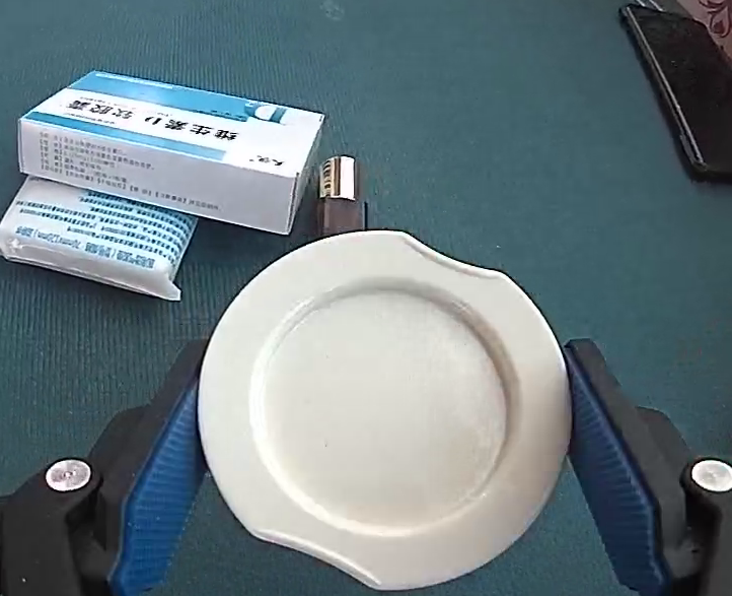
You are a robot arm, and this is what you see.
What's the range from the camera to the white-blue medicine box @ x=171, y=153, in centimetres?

It's about 20 cm away.

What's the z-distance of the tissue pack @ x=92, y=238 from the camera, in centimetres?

20 cm.

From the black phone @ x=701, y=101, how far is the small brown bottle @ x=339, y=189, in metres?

roughly 0.24 m

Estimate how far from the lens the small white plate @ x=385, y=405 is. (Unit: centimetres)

It's 10 cm away.

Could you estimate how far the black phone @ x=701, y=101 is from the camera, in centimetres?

It's roughly 33 cm from the lens.

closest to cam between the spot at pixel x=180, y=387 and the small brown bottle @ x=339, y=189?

The spot at pixel x=180, y=387 is nearer.

